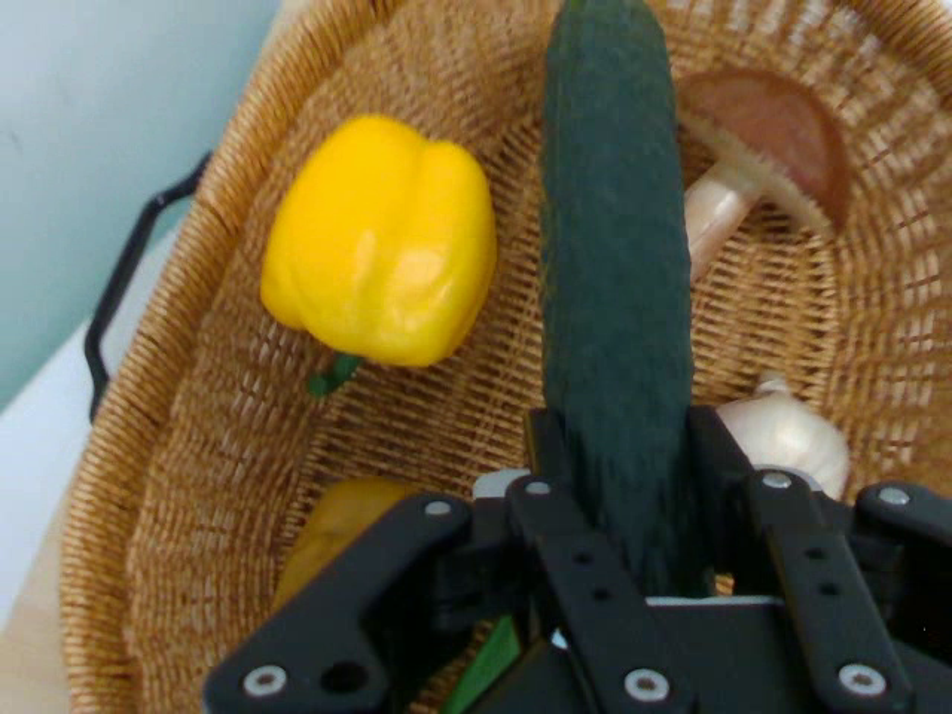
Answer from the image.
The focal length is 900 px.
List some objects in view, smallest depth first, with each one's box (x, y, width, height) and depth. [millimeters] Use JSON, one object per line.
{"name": "green vegetable", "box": [541, 0, 167, 595], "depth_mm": 186}
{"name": "yellow bell pepper", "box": [260, 115, 237, 251], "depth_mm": 280}
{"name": "yellow bell pepper", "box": [272, 477, 144, 134], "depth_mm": 283}
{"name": "white garlic bulb", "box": [717, 372, 132, 126], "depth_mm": 284}
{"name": "brown mushroom", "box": [678, 70, 171, 213], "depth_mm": 287}
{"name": "wicker basket", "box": [61, 0, 891, 713], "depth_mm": 316}

